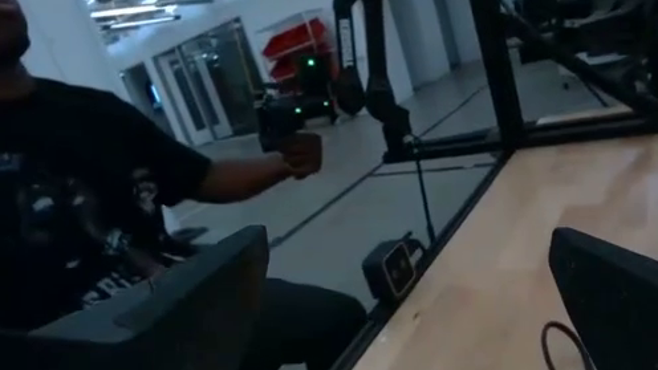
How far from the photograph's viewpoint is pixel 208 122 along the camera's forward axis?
5.133 m

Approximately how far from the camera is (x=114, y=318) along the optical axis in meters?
0.065

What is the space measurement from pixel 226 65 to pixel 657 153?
4.929m

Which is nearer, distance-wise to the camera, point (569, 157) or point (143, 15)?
point (569, 157)

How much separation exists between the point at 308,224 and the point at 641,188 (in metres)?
2.395

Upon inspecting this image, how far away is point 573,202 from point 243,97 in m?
4.878

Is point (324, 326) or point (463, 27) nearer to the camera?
point (324, 326)

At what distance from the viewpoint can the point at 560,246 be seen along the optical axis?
9.9 centimetres

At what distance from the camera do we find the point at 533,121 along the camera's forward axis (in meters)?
0.775

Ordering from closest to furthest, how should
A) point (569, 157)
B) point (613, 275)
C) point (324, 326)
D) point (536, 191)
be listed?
point (613, 275), point (536, 191), point (569, 157), point (324, 326)

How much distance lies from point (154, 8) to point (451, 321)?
5.362 meters

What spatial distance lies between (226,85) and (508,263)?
16.329ft

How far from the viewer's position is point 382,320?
403 mm

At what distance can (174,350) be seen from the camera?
68 millimetres

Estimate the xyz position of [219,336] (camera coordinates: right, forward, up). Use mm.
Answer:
(-20, 83, -28)

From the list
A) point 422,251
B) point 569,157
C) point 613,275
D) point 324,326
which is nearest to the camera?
point 613,275

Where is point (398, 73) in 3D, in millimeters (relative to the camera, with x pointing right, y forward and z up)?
(841, 5057, 1336)

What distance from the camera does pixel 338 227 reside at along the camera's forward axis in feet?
8.414

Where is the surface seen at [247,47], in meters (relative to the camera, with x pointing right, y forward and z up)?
(-0.918, 4.958, 1.578)

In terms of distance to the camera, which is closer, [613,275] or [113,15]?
[613,275]

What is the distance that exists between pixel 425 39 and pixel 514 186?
485.5cm

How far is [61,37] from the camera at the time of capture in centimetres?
229.4

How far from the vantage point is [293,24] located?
16.006 ft
